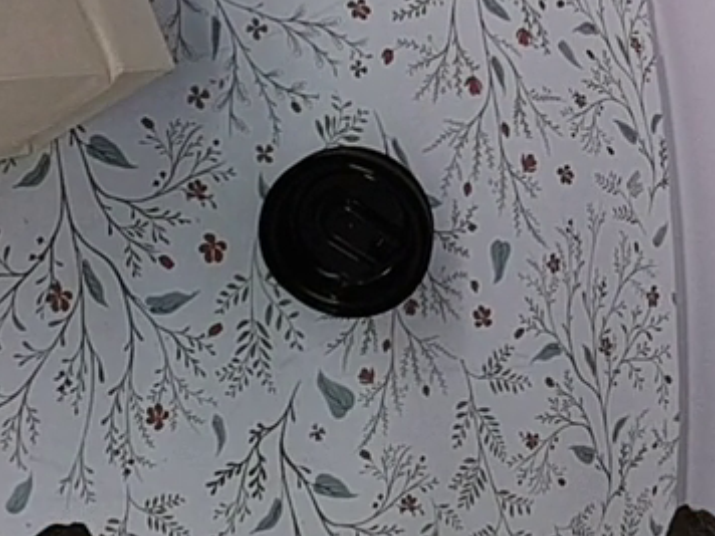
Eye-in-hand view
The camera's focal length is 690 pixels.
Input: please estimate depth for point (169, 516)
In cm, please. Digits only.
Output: 38
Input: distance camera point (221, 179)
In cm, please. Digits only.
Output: 41
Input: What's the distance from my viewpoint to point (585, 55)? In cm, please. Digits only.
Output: 55
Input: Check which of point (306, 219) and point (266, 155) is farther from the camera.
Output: point (266, 155)
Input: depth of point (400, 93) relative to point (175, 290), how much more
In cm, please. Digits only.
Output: 8
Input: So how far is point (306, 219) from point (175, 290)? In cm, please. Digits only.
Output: 9
